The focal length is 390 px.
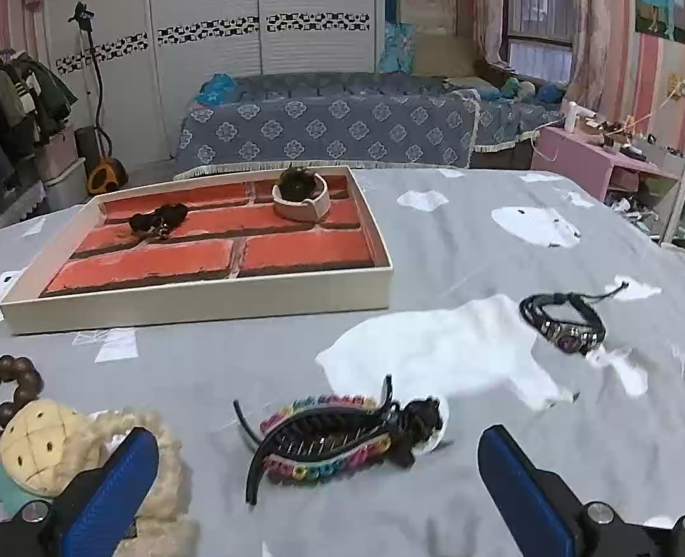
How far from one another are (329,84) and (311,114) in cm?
176.9

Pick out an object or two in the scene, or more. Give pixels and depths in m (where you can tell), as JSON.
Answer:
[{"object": "brick-patterned tray", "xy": [201, 305], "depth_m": 0.265}, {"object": "black cord bracelet", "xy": [564, 317]}, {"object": "yellow plush hair tie", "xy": [56, 440]}, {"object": "rainbow hair clip", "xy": [333, 444], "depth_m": 0.169}]

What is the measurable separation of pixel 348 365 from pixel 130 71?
3647 mm

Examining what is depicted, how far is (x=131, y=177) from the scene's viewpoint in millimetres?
3008

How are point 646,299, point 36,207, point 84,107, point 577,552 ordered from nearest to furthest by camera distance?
point 577,552 < point 646,299 < point 36,207 < point 84,107

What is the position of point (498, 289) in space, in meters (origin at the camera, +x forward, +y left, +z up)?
(0.300, -0.127, -0.007)

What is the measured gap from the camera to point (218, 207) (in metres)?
0.447

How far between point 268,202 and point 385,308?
0.234m

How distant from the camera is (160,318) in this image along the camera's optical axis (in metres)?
0.267

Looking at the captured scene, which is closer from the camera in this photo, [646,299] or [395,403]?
[395,403]

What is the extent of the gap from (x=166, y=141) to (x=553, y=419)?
3.696m

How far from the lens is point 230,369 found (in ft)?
0.771

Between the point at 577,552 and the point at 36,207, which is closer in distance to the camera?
the point at 577,552

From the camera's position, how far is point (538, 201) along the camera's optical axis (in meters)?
0.461

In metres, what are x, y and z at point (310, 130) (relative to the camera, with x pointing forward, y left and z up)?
(1.523, 0.122, 0.609)

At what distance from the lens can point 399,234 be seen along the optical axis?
0.380 meters

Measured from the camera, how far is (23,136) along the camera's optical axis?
1.537m

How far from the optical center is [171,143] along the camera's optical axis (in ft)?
10.492
